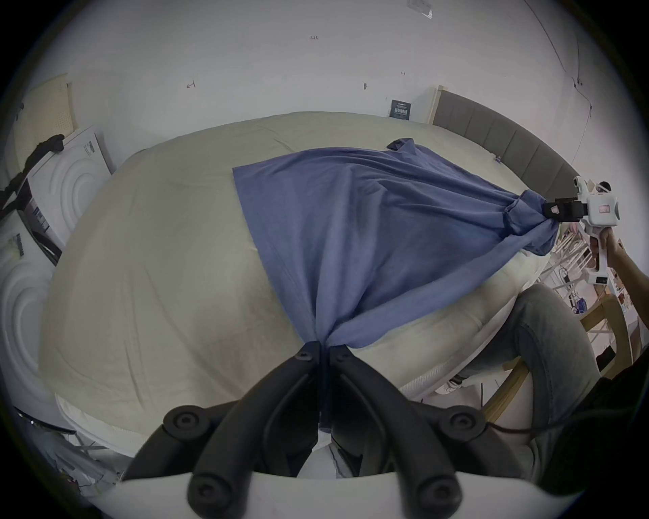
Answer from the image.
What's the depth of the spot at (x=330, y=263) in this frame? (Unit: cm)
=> 19.5 cm from the camera.
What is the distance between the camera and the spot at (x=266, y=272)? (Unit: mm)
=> Close to 220 mm.
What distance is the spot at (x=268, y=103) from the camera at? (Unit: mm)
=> Somewhere near 767 mm.
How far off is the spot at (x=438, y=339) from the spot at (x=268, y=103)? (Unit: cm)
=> approx 117.2 cm
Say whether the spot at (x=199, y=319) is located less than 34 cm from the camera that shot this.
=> yes
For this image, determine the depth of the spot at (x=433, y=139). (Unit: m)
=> I'd estimate 0.693 m.
